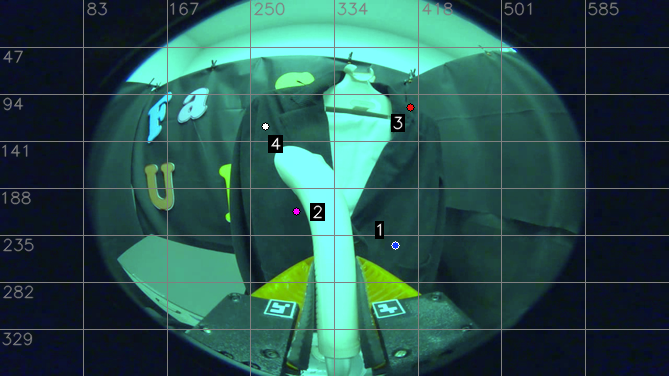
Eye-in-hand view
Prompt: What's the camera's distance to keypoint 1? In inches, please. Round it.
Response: 11

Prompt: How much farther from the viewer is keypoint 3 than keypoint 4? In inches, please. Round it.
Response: 3

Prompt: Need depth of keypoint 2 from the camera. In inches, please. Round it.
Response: 9

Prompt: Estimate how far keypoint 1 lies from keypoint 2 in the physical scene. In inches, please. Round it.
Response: 7

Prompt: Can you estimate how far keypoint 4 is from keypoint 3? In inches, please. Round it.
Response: 11

